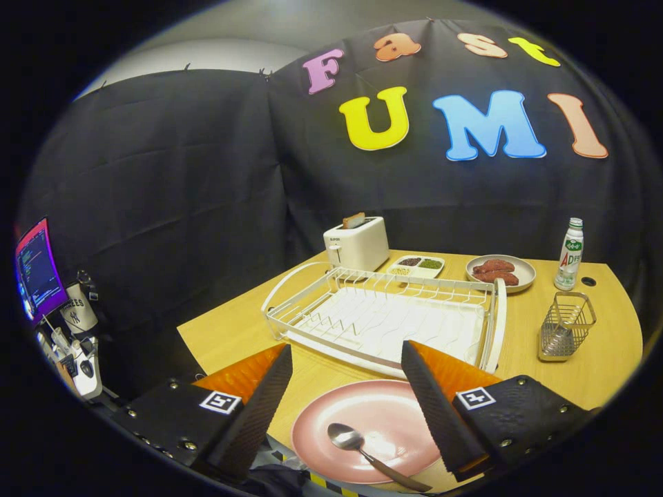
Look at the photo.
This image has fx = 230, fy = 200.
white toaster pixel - (x=357, y=243)
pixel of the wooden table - (x=231, y=331)
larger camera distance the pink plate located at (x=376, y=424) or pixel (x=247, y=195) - pixel (x=247, y=195)
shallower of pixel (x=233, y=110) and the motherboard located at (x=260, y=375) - motherboard not visible
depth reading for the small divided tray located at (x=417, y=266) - 652 mm
